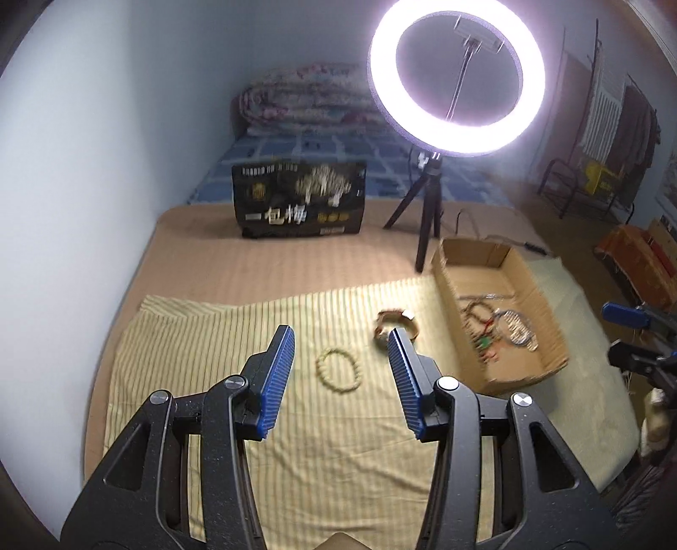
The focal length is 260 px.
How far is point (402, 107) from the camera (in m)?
0.307
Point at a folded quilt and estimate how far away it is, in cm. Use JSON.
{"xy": [305, 95], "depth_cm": 87.9}
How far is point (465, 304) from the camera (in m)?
0.379
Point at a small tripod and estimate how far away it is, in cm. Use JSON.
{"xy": [427, 212], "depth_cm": 40.6}
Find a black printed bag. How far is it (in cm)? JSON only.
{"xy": [298, 199], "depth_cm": 43.8}
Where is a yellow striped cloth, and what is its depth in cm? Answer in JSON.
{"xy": [178, 339], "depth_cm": 30.7}
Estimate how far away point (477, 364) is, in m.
0.255
